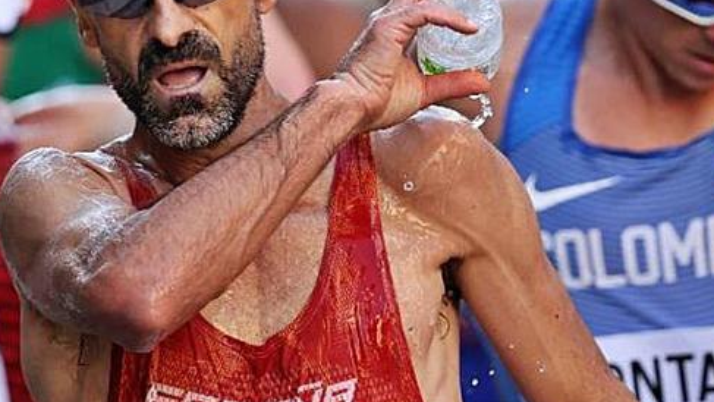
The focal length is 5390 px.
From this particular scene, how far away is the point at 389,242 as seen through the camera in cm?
859

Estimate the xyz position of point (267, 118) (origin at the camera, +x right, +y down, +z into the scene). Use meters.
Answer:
(-0.15, -0.13, 8.73)

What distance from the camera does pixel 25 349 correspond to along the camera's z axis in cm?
898

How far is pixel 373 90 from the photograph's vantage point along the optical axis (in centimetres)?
820

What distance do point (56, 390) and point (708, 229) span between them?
2816 millimetres

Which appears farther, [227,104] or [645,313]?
[645,313]

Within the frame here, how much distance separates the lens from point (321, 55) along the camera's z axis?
15238 millimetres

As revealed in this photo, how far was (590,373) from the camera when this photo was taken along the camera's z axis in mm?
8803

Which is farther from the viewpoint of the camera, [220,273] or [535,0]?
[535,0]

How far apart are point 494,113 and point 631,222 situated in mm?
408

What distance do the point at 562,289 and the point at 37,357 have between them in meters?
0.87

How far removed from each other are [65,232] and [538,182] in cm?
307

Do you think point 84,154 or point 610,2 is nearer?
point 84,154

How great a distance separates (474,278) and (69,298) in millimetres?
817

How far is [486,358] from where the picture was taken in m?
9.93

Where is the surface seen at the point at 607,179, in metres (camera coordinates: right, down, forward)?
(0.53, -0.04, 11.39)

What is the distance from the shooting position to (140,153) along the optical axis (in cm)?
895

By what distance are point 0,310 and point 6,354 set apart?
0.35 ft

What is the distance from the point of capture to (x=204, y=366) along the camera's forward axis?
842cm

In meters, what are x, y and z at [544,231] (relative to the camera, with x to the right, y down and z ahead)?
(0.39, 0.06, 11.32)

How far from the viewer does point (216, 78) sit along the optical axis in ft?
27.3
